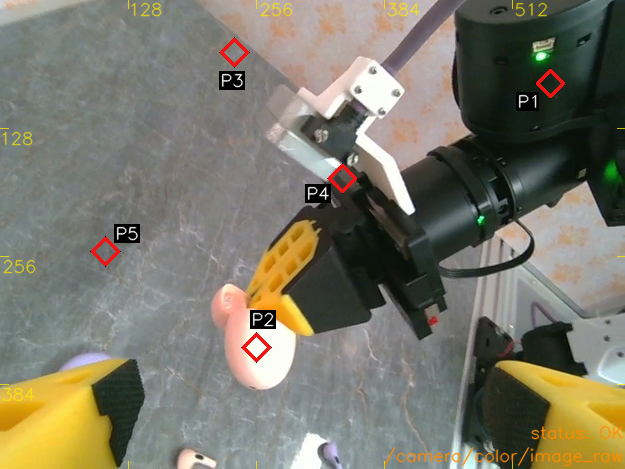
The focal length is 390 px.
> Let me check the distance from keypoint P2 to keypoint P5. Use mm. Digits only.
251
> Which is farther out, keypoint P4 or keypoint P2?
keypoint P4
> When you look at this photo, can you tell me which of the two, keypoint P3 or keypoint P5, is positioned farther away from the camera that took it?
keypoint P3
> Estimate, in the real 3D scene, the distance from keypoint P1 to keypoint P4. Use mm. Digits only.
109
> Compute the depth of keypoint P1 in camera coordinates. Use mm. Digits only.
159
